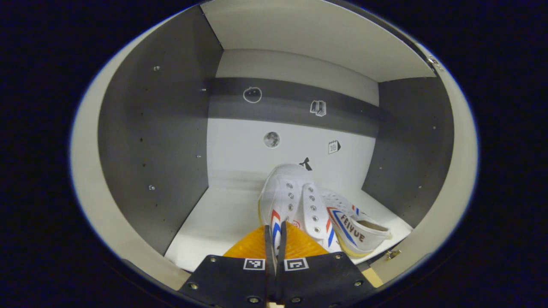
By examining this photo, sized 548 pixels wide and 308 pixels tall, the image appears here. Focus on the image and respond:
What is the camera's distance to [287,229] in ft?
0.323

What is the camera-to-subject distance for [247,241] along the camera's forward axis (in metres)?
0.082

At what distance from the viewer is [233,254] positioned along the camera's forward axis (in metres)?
0.064

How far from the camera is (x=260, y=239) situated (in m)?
0.087

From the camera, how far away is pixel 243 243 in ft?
0.261

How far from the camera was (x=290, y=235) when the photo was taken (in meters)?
0.090

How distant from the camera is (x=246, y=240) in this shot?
0.278 feet

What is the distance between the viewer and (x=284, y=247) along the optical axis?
0.075 meters
